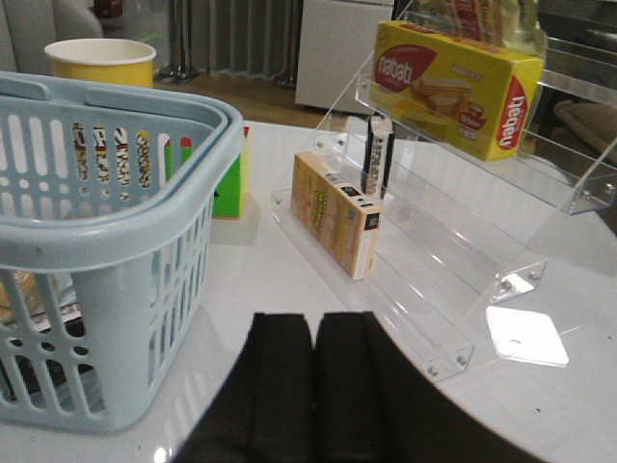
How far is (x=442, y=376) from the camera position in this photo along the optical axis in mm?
402

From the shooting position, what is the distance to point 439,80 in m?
0.47

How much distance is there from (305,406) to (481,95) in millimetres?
408

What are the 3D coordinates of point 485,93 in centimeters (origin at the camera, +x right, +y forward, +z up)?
(16.0, 42.4, 11.3)

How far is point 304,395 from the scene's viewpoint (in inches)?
3.25

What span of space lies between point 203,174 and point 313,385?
0.21 m

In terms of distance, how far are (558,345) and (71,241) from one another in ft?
1.42

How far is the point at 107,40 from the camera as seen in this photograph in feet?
1.94

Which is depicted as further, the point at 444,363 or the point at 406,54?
the point at 406,54

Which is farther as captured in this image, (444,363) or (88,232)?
(444,363)

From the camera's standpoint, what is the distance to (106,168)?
0.43 meters

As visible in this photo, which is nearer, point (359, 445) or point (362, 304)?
point (359, 445)

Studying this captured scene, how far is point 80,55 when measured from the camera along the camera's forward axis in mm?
564

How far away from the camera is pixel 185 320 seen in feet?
1.28

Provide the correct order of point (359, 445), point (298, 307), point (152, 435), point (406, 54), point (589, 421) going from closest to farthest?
point (359, 445)
point (152, 435)
point (589, 421)
point (298, 307)
point (406, 54)

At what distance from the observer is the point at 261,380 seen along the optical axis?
86mm

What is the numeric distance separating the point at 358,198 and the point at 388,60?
6.49 inches

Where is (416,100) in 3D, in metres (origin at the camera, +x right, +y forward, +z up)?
(0.117, 0.500, 0.125)

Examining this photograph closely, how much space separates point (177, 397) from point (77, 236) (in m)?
0.20

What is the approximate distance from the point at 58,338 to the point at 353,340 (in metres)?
0.23

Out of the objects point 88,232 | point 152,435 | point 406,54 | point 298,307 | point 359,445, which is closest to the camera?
point 359,445

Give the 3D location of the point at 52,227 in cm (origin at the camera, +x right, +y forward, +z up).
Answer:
(-11.1, 21.0, -0.3)

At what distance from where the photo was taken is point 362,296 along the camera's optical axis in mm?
486
